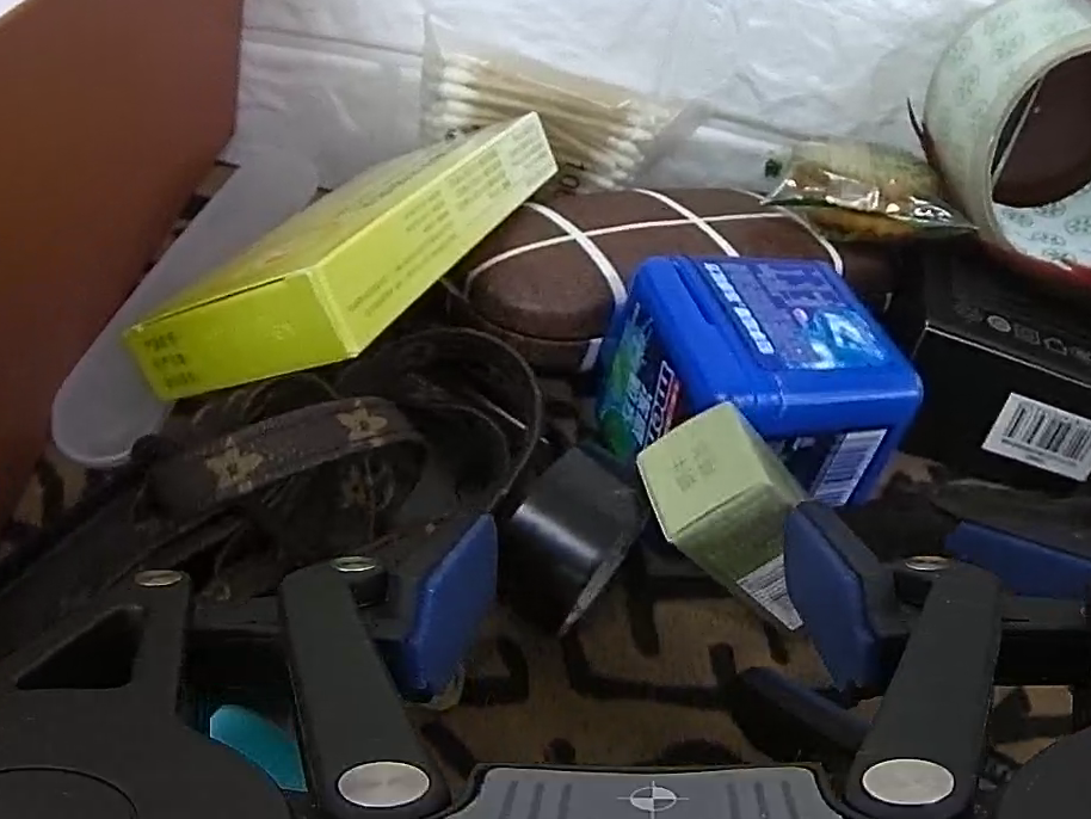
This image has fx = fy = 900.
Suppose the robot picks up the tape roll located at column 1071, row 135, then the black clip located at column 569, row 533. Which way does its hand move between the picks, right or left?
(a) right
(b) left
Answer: b
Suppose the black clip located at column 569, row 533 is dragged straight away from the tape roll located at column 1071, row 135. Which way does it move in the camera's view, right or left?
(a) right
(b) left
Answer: b
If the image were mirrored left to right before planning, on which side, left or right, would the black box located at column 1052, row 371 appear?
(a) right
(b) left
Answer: b
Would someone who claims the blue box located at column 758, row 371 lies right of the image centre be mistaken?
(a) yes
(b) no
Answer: b
